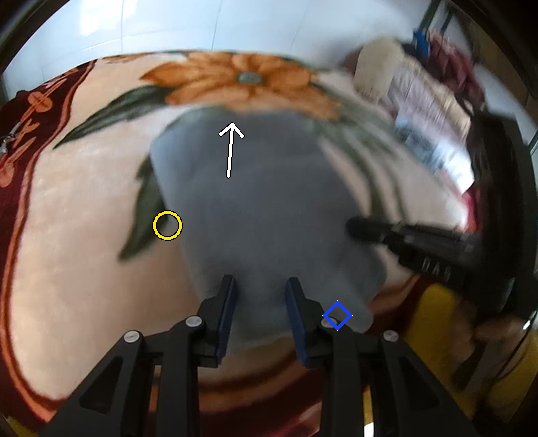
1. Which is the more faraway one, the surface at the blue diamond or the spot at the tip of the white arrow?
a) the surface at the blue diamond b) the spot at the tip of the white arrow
b
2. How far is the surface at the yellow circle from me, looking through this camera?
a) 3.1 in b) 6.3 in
b
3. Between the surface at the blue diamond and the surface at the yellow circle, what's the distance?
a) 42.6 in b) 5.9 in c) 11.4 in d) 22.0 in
b
